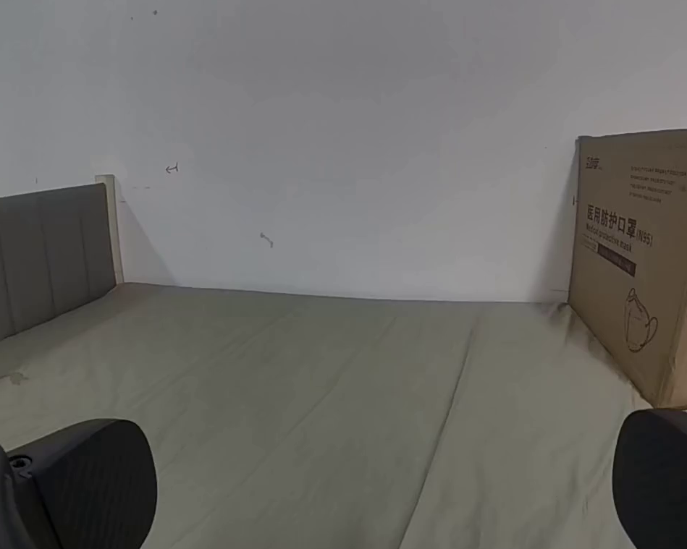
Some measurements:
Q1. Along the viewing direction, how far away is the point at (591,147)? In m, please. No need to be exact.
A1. 0.93 m

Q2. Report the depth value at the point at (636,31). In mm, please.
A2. 864 mm

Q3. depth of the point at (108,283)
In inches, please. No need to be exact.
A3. 51 in

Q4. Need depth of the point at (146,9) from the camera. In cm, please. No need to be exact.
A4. 112 cm

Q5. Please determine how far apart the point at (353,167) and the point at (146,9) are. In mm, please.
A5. 932 mm

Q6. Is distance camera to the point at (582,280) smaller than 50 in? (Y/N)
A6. Y

